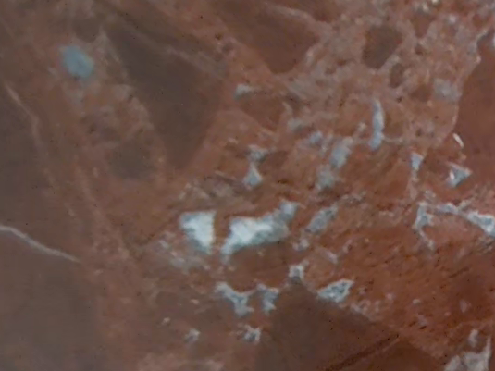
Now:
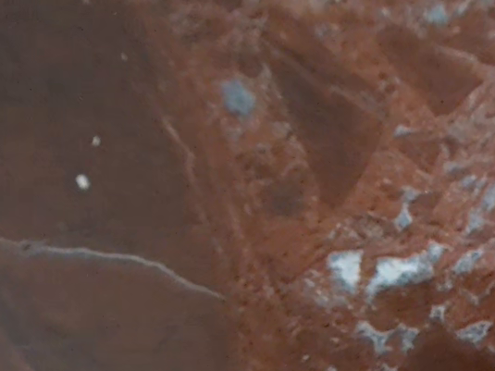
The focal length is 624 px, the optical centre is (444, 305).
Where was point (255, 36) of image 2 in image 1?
[89, 1]
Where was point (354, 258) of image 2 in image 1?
[207, 218]
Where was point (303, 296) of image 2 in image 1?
[159, 258]
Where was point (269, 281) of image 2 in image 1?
[123, 244]
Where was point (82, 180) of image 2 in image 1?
out of view
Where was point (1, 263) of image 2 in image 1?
out of view
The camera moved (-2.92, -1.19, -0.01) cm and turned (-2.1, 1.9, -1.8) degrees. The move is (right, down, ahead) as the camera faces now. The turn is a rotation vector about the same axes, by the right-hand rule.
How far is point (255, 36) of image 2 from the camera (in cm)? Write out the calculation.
In image 1: (89, 1)
Lens distortion: small, but non-square pixels can throw off triangulation
Depth by eye ≈ 9.5 cm
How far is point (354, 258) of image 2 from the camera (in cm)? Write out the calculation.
In image 1: (207, 218)
Lens distortion: small, but non-square pixels can throw off triangulation
Depth by eye ≈ 10.7 cm
